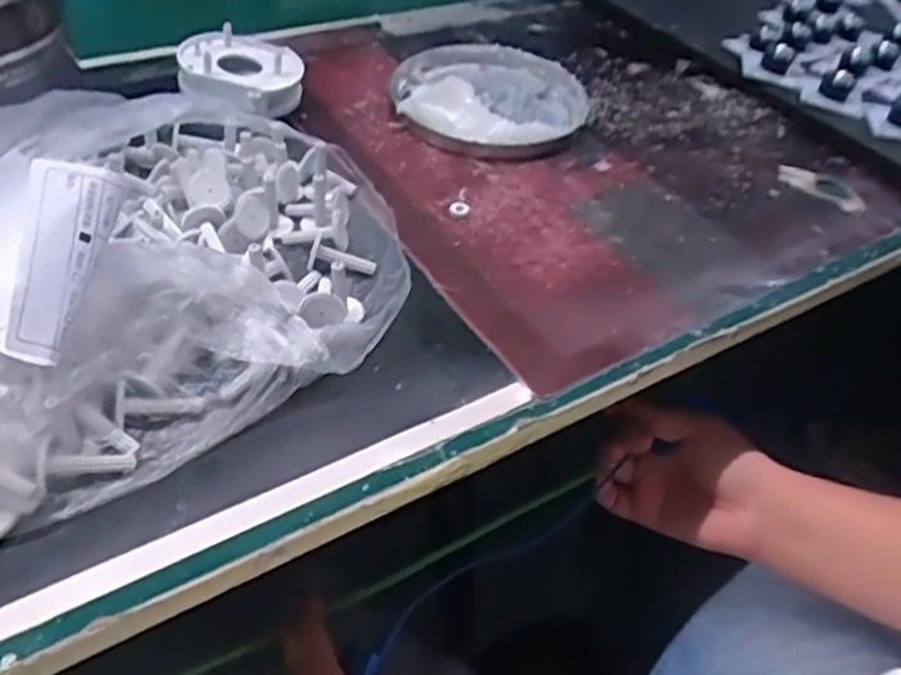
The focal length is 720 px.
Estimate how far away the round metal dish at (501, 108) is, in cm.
47.5
